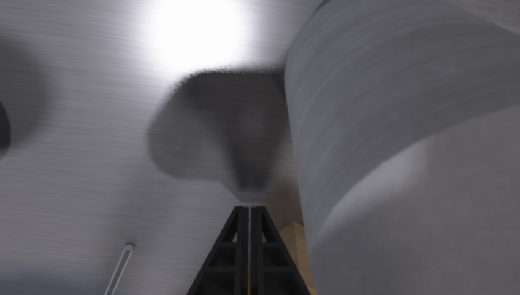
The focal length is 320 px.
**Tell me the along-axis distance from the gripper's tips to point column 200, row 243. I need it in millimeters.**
About 11 mm along the axis.

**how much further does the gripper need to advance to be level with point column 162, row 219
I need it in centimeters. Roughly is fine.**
That'd be 1 cm.

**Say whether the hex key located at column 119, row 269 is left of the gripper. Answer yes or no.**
Yes

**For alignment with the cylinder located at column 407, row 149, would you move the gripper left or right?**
Hmm, right.

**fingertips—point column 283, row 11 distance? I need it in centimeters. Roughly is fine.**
I'd put it at 8 cm.

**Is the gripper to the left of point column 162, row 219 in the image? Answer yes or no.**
No

